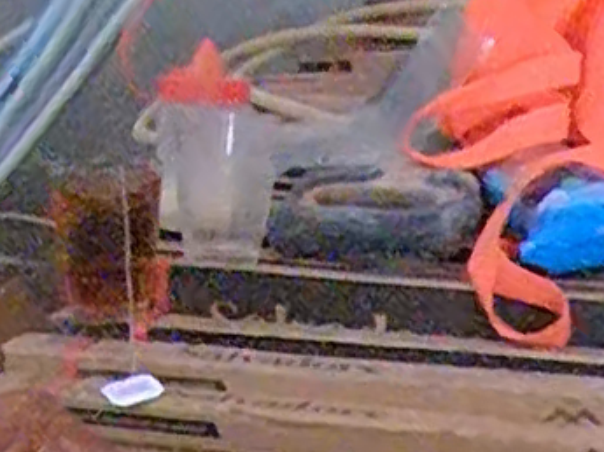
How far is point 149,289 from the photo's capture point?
0.59 metres

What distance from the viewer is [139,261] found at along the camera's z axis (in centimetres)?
58.1

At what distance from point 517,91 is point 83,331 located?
31.7cm

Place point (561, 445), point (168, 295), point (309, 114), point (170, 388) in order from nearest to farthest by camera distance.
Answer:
point (561, 445)
point (170, 388)
point (168, 295)
point (309, 114)

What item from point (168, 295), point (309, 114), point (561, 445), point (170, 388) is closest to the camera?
point (561, 445)

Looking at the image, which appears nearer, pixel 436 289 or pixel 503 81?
pixel 436 289

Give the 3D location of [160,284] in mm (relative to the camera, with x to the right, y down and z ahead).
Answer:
(-87, 36, 598)

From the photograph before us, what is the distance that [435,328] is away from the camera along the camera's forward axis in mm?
535

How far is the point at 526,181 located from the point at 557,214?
1.06 inches

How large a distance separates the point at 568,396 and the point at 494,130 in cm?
21.8

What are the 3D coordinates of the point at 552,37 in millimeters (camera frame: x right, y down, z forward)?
(165, -124, 646)

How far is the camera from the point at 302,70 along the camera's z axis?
2.410ft

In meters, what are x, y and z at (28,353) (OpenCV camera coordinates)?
(-0.156, 0.073, 0.560)

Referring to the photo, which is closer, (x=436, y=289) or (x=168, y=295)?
(x=436, y=289)

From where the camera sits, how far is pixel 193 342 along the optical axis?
56.1 centimetres

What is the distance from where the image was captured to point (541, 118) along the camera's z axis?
649 mm

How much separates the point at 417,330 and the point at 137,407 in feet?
0.51

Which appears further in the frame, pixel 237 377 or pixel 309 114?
pixel 309 114

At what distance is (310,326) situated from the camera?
54.8 cm

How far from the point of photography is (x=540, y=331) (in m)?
0.52

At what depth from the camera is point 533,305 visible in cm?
52.7

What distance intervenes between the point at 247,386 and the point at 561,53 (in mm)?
313

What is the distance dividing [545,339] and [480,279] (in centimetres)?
4.8
